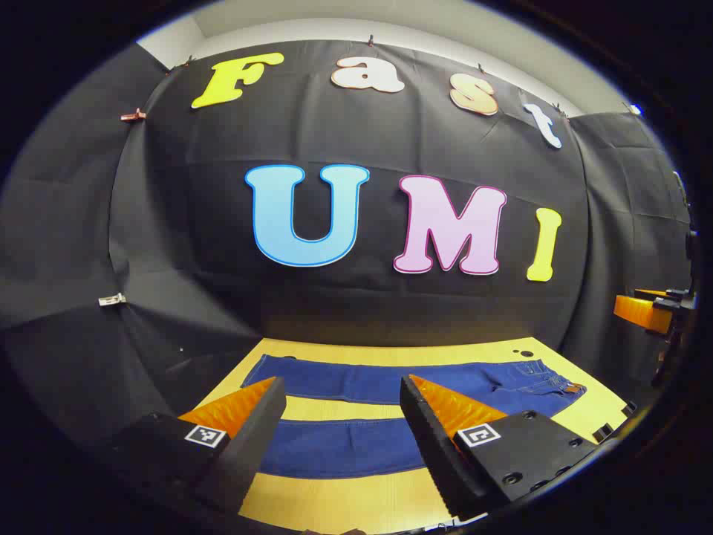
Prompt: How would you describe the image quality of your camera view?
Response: Fairly clear, with strong fisheye distortion and dark corners

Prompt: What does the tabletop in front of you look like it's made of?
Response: Light-coloured wood

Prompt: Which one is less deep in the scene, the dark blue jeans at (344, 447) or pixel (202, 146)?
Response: The dark blue jeans at (344, 447).

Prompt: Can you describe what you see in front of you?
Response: A wide fisheye view shows a gripper's two fingers over a pair of blue jeans laid out on a light wooden table, with a black cloth backdrop behind it bearing colourful letters that spell "Fast UMI".

